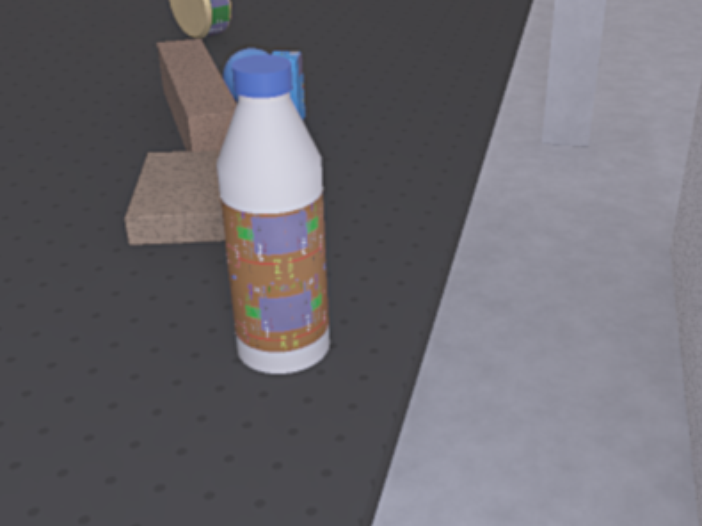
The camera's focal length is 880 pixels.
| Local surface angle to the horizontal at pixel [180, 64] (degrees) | 0 |
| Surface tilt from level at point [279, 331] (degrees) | 90 |
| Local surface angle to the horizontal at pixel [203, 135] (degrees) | 90 |
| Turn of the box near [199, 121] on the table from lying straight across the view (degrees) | 73 |
